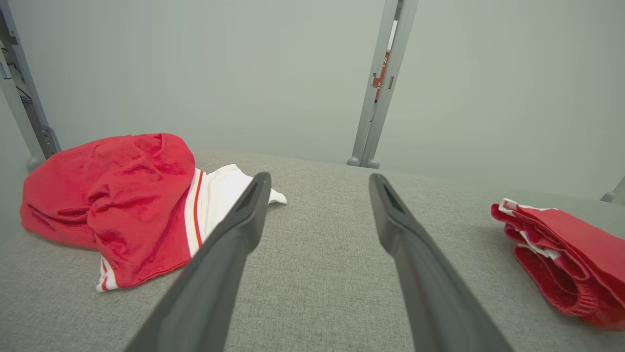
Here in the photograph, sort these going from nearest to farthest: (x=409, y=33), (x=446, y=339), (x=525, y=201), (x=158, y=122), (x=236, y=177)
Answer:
(x=446, y=339) → (x=236, y=177) → (x=525, y=201) → (x=409, y=33) → (x=158, y=122)

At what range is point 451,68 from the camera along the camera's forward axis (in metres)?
0.634

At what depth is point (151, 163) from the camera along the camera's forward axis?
0.275 m

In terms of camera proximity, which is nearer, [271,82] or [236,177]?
[236,177]

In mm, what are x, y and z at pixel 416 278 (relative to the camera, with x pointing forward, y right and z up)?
(63, 28, -29)

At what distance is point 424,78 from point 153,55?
0.737m

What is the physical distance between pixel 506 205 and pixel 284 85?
56.7 centimetres

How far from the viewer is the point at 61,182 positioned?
0.803 ft

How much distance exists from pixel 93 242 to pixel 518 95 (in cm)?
95.6

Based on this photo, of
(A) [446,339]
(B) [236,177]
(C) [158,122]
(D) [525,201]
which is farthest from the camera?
(C) [158,122]

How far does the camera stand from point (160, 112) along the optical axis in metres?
0.700

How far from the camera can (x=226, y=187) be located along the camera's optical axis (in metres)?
0.317

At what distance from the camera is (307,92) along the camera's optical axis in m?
0.672

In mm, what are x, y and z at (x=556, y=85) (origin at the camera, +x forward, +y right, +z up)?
(647, 694, 238)

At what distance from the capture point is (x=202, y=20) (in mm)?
587

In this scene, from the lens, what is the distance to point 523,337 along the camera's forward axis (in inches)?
7.61

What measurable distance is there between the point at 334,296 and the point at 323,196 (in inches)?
5.71

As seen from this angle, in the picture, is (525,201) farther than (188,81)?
No

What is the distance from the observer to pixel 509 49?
60.7 cm

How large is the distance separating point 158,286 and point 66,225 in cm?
12.3

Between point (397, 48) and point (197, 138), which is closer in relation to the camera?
point (397, 48)

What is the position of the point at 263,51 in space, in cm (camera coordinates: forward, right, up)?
(62.2, -12.8, 30.7)

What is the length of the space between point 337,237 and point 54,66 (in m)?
0.920
